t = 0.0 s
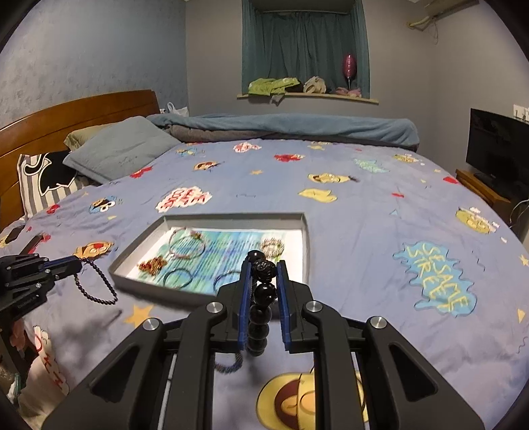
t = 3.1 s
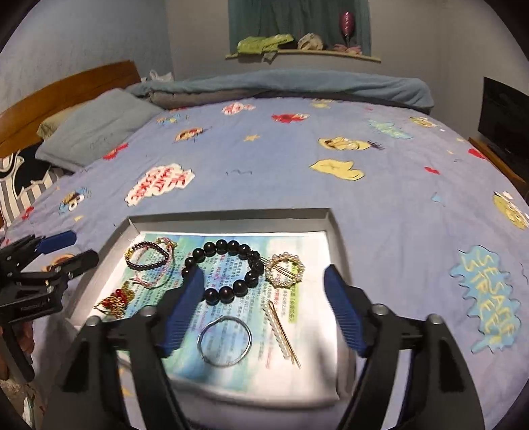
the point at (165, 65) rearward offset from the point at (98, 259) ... 147.9 cm.
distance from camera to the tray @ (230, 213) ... 24.7 cm.
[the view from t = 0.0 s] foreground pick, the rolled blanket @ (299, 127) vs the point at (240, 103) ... The rolled blanket @ (299, 127).
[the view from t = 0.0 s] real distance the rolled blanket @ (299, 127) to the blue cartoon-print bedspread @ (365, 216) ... 92.3 cm.
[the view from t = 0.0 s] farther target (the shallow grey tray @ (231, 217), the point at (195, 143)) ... The point at (195, 143).
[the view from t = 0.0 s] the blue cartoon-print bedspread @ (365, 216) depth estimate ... 40.2 cm.
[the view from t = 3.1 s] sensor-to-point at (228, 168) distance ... 41.0 cm.
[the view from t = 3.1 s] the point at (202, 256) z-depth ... 23.0 cm.
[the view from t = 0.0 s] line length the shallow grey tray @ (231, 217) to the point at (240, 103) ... 224.2 cm.
